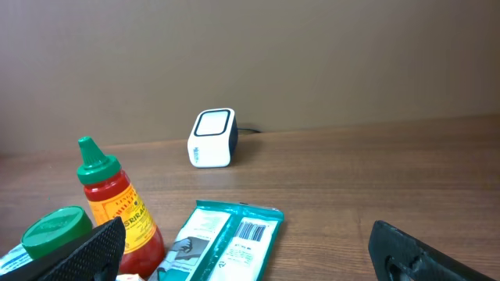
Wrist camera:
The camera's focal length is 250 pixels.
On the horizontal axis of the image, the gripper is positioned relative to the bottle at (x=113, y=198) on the right.
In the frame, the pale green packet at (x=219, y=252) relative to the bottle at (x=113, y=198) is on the right.
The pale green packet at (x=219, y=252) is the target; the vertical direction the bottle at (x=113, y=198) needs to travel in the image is down.
